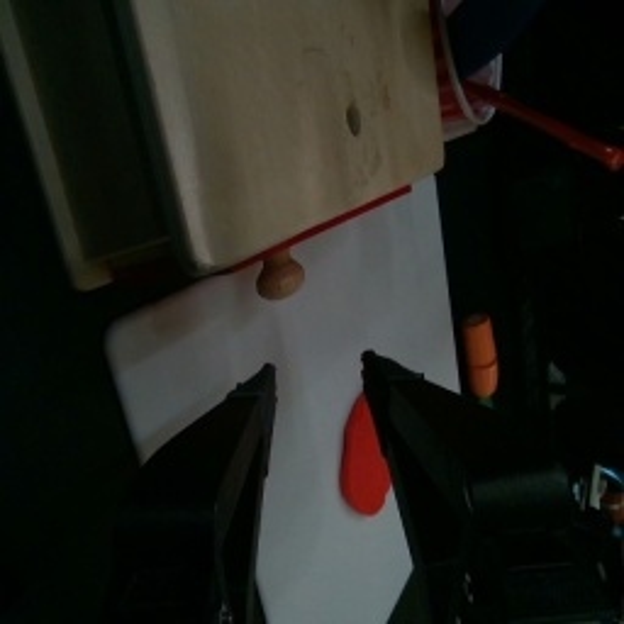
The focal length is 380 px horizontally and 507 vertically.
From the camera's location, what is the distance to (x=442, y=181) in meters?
0.407

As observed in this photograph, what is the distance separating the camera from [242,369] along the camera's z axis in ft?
0.688

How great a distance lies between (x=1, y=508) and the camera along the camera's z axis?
0.451 feet

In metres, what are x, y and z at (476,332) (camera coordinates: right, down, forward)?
(0.189, 0.017, 0.437)

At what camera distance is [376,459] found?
0.288 meters

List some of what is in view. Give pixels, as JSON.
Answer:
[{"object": "knob", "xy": [279, 276]}]

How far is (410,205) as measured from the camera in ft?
1.127

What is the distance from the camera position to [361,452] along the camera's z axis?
0.909 ft

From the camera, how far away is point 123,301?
0.554ft

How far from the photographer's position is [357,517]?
0.285m
